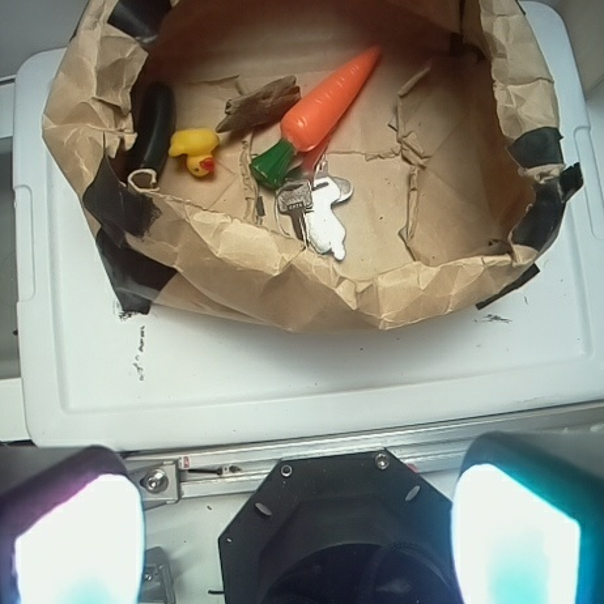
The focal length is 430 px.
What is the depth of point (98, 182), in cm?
17.7
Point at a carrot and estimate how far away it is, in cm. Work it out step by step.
Pixel: (307, 123)
Endpoints: (302, 98), (333, 128)
Size in pixels = √((333 - 302)² + (128 - 98)²) = 43 px
Real size ≈ 2.8 cm
Distance from the camera = focal length · real size / size in pixels = 430 · 2.8 / 43 = 28.0 cm
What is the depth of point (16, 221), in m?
0.297
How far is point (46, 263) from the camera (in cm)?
29.4
